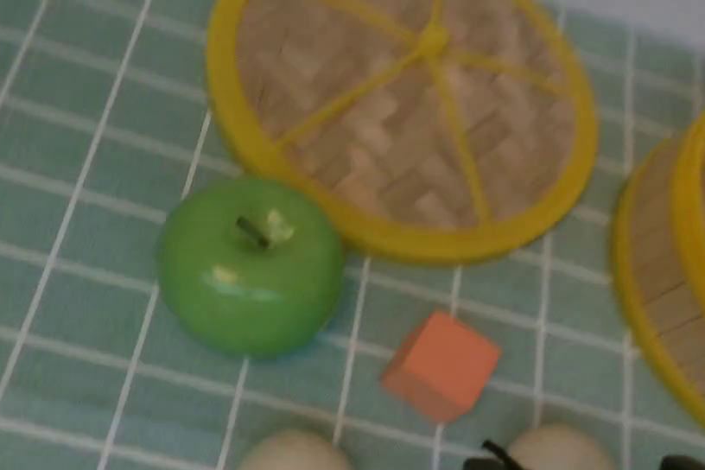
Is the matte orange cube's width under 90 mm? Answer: yes
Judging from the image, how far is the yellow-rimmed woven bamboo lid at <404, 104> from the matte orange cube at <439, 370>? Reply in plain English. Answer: ~143 mm
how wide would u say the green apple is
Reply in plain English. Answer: My estimate is 75 mm.
